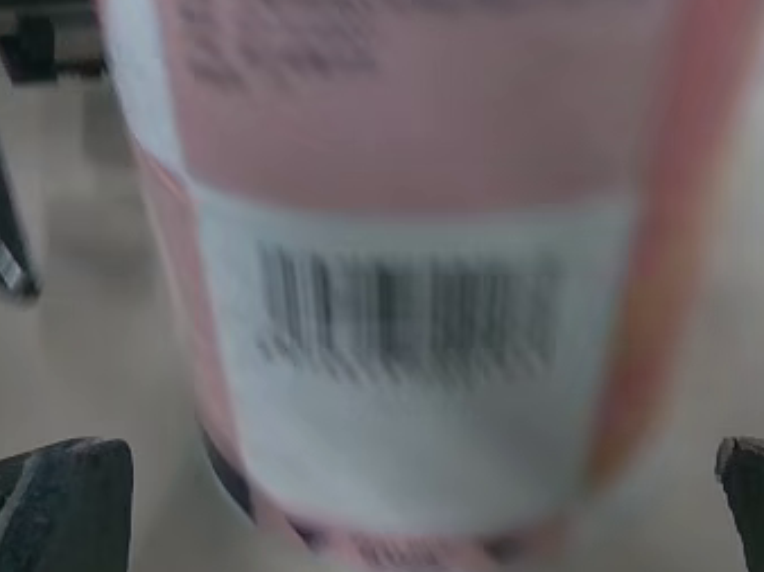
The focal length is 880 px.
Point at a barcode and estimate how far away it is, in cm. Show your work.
Position in the image: (362, 317)
Opposite edges: (265, 313), (557, 322)
Size in the image = √((557 - 265)² + (322 - 313)²) = 292 px
Actual size ≈ 2.6 cm
Depth = focal length × actual size / size in the image = 880 × 2.6 / 292 = 7.8 cm
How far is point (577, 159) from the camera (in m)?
0.07
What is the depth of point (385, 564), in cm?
10.1
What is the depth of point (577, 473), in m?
0.10
